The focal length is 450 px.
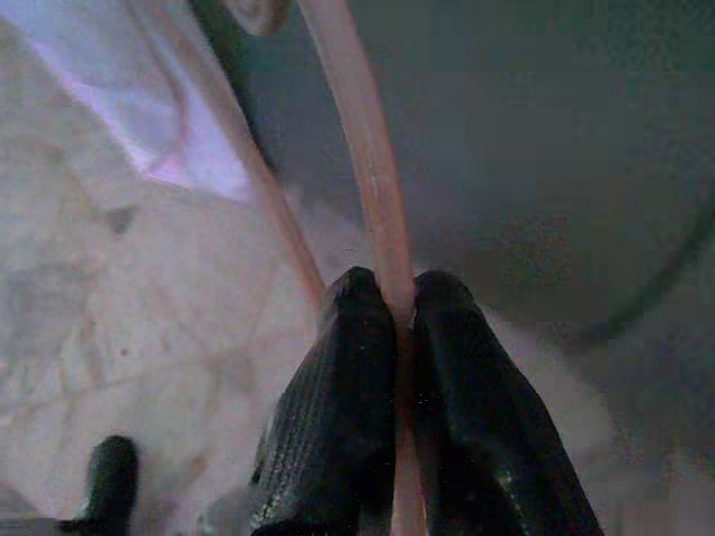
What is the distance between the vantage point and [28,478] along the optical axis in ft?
2.128

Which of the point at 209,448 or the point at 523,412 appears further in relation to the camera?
the point at 209,448

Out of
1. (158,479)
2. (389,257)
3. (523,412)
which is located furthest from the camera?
(158,479)

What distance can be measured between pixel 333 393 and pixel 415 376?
2.1 cm

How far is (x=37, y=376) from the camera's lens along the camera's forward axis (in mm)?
684

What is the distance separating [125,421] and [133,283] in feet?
0.693

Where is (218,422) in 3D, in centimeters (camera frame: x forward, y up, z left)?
(64.9, -23.6, 20.5)

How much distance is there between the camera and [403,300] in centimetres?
8.2

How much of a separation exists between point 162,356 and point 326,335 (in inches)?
27.09

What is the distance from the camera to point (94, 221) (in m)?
0.739

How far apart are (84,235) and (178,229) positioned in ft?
0.547

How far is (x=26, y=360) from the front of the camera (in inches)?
27.22

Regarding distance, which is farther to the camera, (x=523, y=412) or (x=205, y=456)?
(x=205, y=456)

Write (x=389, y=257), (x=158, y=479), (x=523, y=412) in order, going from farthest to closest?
(x=158, y=479), (x=389, y=257), (x=523, y=412)

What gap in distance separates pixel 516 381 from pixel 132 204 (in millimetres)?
789

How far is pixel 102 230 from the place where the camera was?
2.410 ft

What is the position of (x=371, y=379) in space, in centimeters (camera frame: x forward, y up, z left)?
(6.3, -1.7, -0.2)

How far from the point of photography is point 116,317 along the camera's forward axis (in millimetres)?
698

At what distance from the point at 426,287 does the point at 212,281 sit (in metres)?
0.658

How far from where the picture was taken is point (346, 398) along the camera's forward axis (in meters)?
0.060

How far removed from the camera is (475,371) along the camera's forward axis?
2.51 inches

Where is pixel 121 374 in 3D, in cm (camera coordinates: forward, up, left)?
(67.6, -17.3, 36.4)
